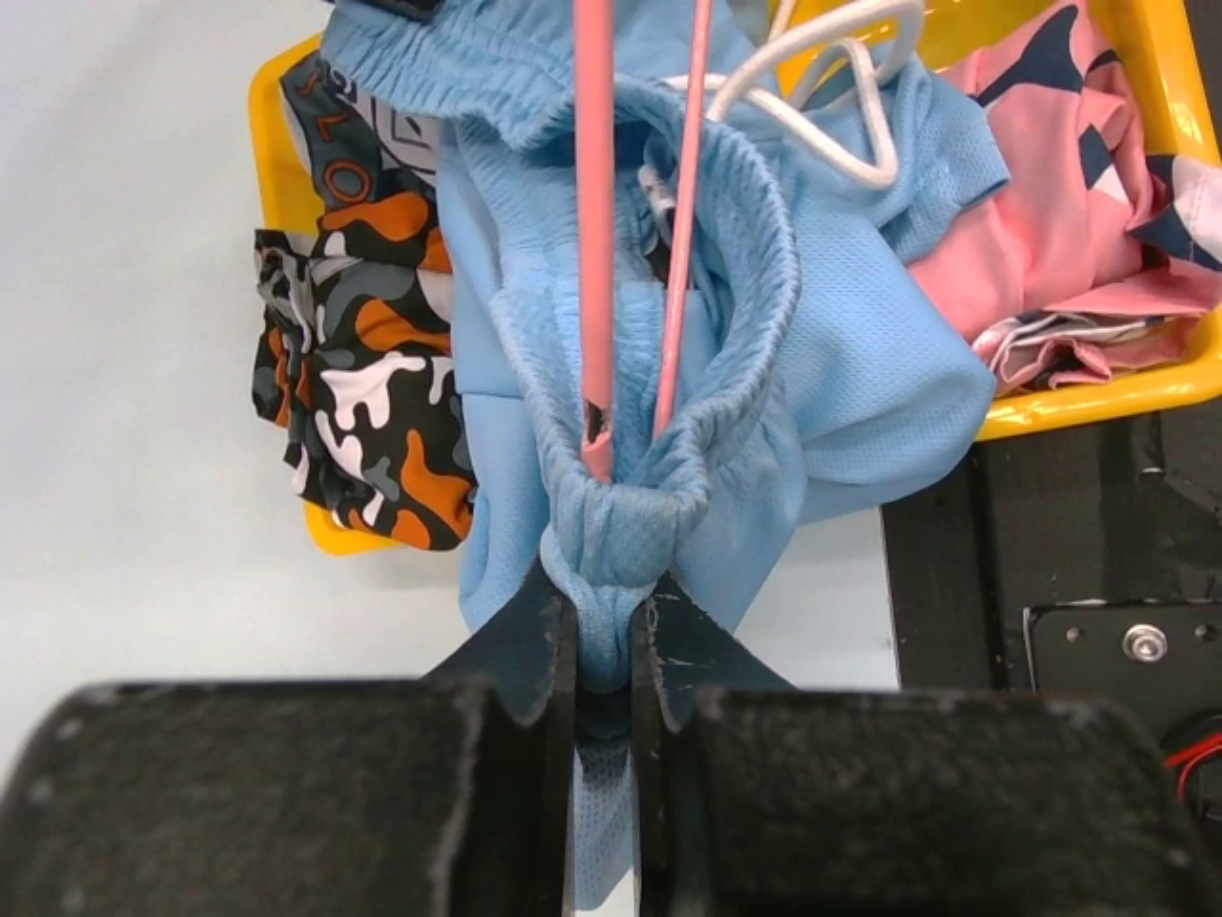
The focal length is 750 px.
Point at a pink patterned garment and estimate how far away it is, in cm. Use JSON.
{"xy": [1083, 276], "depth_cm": 22.8}
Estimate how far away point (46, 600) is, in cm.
53.9
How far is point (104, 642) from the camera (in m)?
0.514
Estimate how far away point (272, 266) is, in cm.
33.1
